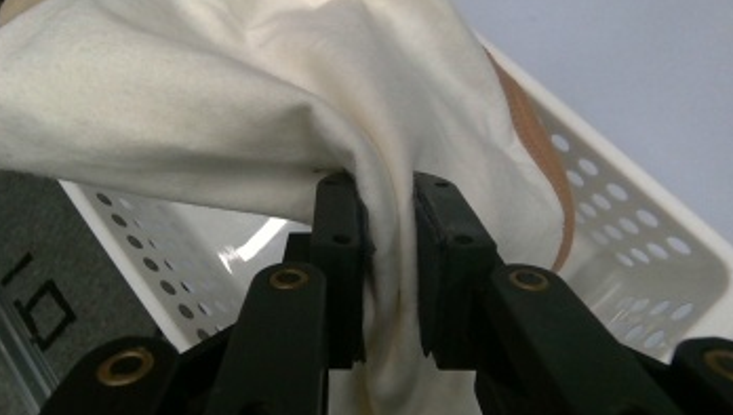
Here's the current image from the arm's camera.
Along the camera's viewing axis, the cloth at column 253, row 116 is 103mm out.
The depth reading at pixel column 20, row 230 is 1010mm.
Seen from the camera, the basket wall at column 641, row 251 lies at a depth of 198mm.
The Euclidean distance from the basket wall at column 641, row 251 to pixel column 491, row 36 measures 139mm.
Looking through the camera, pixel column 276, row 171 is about 119mm away.
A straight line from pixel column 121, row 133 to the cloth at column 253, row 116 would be 30mm long.
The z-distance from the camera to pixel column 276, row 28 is 131mm.
